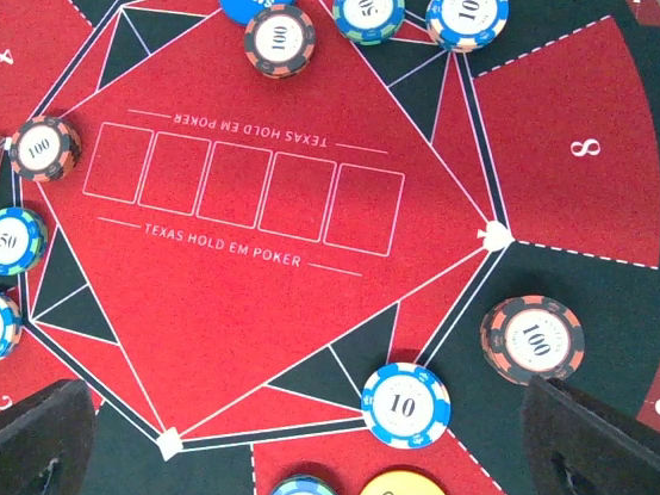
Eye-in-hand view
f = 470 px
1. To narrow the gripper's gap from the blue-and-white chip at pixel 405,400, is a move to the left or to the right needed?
Right.
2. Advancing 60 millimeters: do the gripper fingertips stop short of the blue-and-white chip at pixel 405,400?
Yes.
